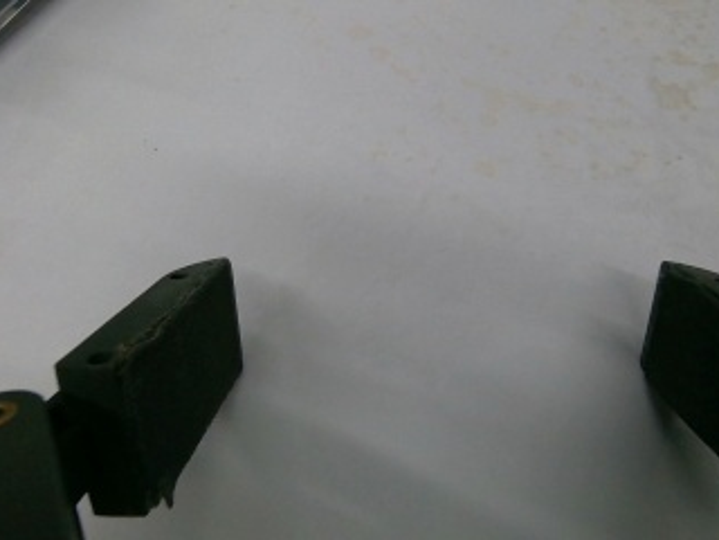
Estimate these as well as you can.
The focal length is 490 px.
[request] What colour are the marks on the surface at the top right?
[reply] Yellowish brown.
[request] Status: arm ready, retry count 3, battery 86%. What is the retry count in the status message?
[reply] 3
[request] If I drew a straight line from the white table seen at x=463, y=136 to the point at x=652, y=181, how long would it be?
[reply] approximately 5 cm
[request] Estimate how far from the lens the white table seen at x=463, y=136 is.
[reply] approximately 13 cm
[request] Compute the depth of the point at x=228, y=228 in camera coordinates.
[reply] approximately 12 cm
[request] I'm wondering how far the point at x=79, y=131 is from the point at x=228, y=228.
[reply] approximately 5 cm
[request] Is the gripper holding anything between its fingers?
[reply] No, nothing.
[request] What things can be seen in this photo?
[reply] Two dark gripper fingers over a pale stained surface, with part of a shiny object in the top left corner.
